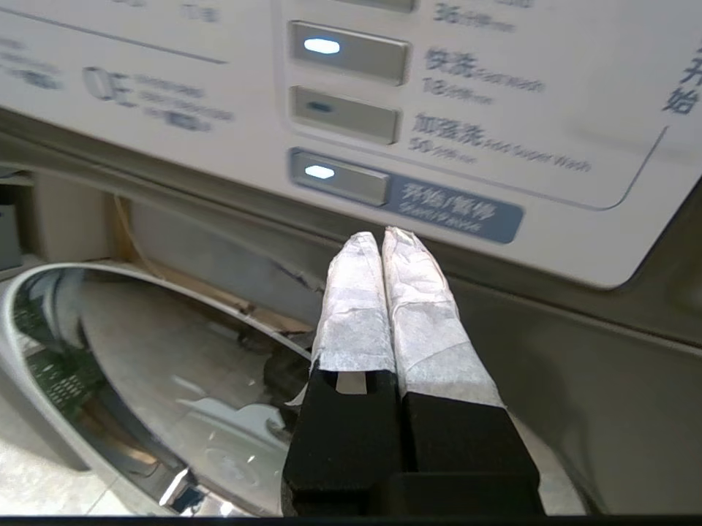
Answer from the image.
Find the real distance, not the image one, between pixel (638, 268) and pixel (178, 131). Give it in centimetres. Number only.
14.4

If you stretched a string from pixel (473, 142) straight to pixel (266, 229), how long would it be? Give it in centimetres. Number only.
8.1

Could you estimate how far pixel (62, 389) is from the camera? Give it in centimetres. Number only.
47.4

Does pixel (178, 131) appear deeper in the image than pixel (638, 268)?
Yes.

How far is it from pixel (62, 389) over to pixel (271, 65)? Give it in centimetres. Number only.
47.9

